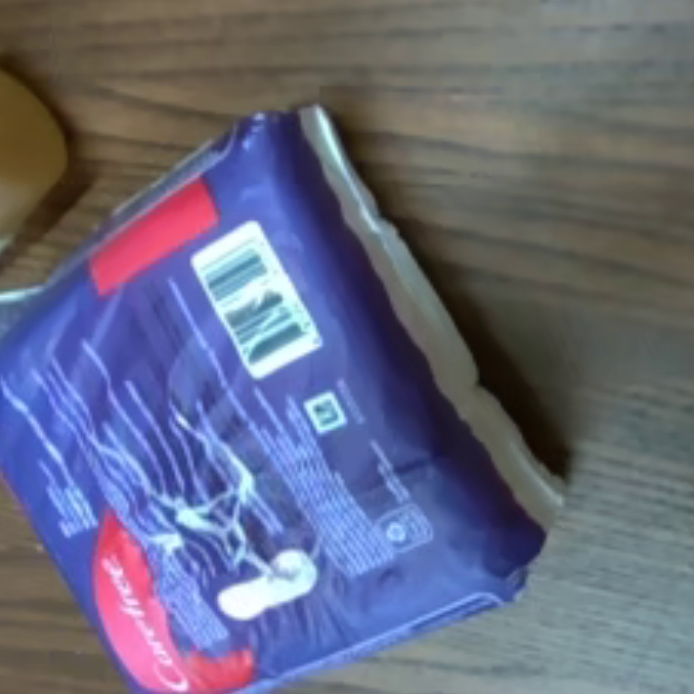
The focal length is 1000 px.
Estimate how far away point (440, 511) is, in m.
0.231
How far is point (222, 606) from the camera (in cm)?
25.4
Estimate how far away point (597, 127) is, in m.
0.246
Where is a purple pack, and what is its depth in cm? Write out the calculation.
Location: (293, 499)
Endpoints: (113, 219), (380, 646)
Apparent size = √((380 - 113)² + (646 - 219)²) = 504 px
True size ≈ 12.3 cm
Depth = focal length × true size / apparent size = 1000 × 12.3 / 504 = 24.4 cm
